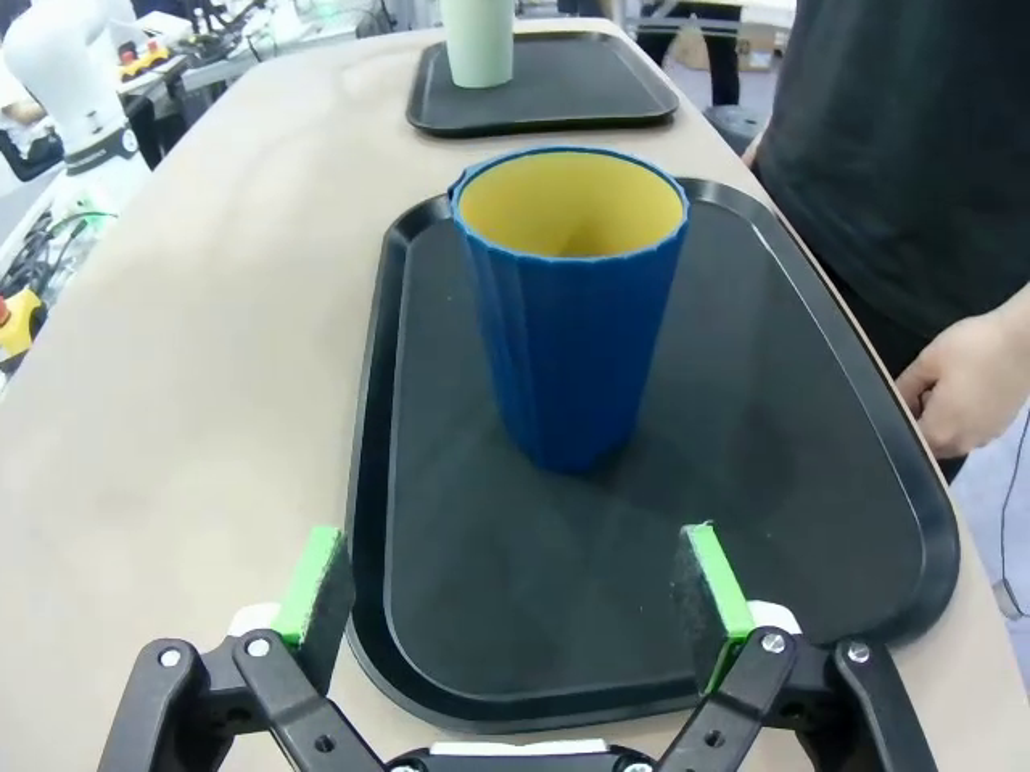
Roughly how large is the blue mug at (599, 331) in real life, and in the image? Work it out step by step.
True size ≈ 13.1 cm
Edges: (555, 146), (625, 440)
Size in pixels = √((625 − 555)² + (440 − 146)²) = 302 px
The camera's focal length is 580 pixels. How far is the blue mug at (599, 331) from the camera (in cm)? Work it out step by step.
Distance = focal length × true size / size in pixels = 580 × 13.1 / 302 = 25.2 cm
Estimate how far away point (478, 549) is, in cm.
23.4
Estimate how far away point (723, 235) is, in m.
0.366
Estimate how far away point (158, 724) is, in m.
0.065
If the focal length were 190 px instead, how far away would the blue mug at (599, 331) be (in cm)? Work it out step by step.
Distance = focal length × true size / size in pixels = 190 × 13.1 / 302 = 8.2 cm
